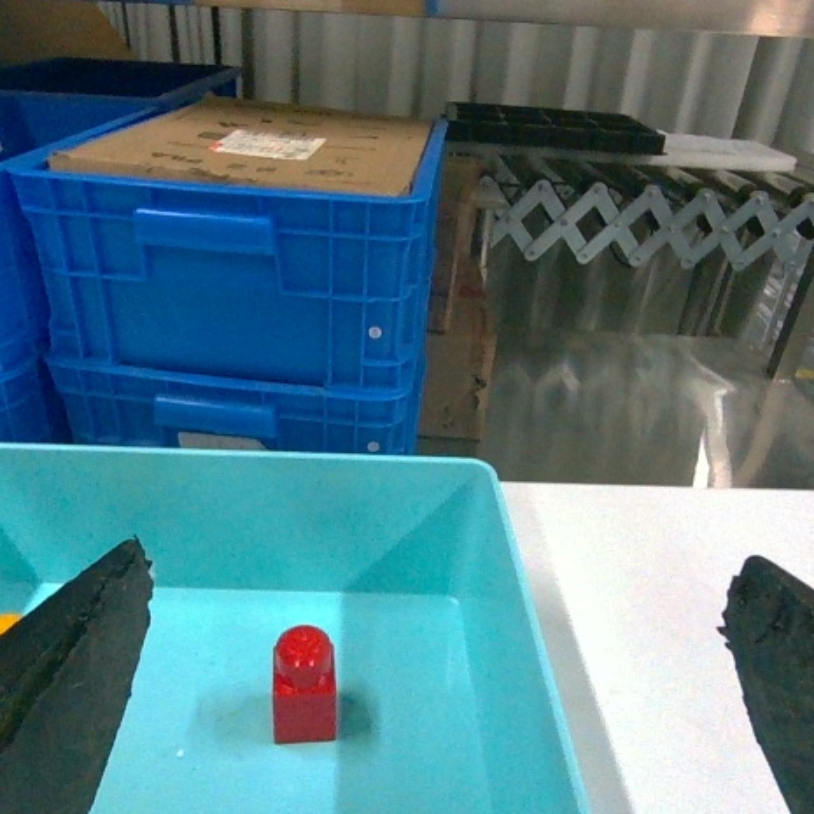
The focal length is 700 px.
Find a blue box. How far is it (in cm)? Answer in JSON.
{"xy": [389, 552], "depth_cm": 42.3}
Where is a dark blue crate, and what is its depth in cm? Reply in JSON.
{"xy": [296, 287], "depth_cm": 53.7}
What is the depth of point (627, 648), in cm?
41.7
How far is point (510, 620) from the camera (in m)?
0.32
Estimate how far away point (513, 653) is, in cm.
31.1
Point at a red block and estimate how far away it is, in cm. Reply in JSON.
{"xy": [303, 687], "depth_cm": 33.3}
